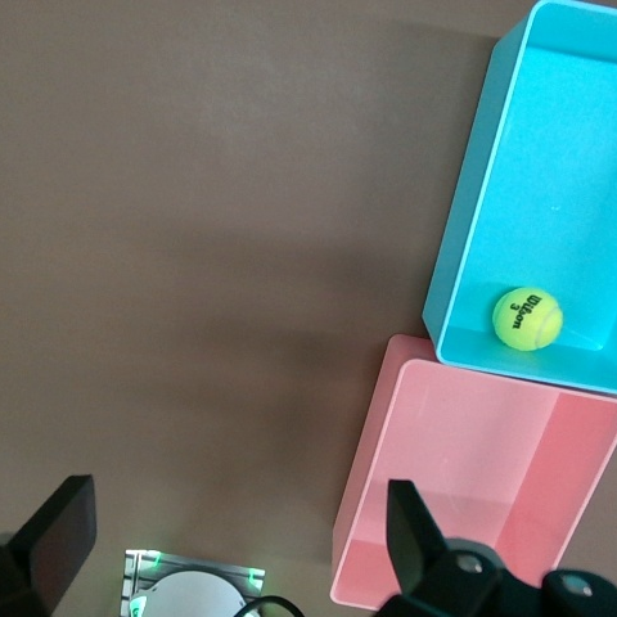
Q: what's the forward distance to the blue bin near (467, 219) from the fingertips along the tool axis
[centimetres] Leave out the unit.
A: 32.2
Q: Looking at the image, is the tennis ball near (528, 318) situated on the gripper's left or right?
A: right
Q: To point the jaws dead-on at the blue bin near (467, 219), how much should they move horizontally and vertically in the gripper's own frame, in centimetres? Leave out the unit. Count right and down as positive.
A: [+19.4, -11.0]
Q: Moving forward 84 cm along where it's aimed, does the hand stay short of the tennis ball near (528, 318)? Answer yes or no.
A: no
